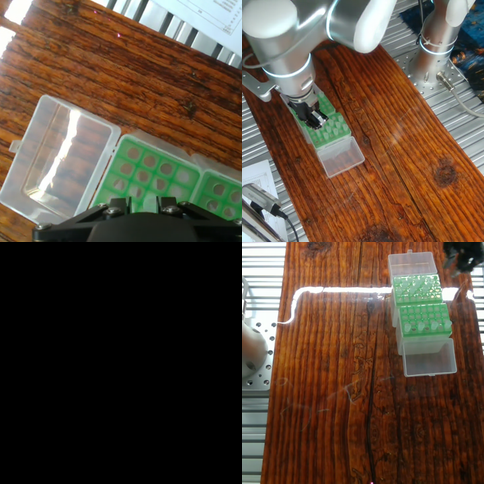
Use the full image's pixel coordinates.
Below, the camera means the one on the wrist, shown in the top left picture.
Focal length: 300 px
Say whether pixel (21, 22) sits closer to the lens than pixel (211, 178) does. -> No
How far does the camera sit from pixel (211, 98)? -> About 41 centimetres
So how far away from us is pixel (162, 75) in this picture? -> About 42 centimetres
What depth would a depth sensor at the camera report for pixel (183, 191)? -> About 29 centimetres
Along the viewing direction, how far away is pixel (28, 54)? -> About 44 centimetres
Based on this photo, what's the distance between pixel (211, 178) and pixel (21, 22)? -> About 33 centimetres
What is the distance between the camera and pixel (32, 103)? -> About 44 centimetres
